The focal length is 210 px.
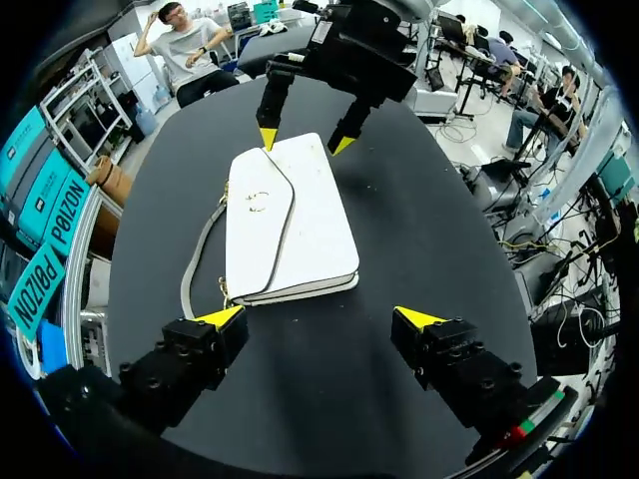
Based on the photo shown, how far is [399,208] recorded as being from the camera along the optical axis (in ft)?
0.869

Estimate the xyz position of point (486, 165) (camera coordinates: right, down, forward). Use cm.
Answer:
(84.9, -36.7, 77.5)

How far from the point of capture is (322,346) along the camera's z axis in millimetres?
203

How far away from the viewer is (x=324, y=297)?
226 millimetres

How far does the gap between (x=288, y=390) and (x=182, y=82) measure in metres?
1.773

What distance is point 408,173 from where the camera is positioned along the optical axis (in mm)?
290

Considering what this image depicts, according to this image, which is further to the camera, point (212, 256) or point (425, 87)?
point (425, 87)

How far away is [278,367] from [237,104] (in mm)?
588

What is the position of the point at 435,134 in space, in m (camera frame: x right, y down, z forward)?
(1.013, -0.898, 1.476)

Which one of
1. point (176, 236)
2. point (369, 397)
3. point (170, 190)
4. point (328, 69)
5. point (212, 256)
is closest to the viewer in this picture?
point (328, 69)

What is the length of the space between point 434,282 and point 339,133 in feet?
0.730

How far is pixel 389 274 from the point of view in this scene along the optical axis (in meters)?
0.229

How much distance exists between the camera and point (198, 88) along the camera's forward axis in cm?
100.8

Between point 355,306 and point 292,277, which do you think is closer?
point 292,277

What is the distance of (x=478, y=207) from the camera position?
25.4 centimetres

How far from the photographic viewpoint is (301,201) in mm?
219

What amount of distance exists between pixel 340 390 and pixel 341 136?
304mm

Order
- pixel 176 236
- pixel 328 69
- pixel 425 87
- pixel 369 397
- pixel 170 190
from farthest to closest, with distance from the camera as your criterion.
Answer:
pixel 425 87 → pixel 170 190 → pixel 176 236 → pixel 369 397 → pixel 328 69

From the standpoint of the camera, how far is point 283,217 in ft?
0.684

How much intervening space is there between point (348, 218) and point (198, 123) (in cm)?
49.8

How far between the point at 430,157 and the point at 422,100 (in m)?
1.613

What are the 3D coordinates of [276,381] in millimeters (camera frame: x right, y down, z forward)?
(-47, 157, 188)

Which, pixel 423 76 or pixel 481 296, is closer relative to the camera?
pixel 481 296
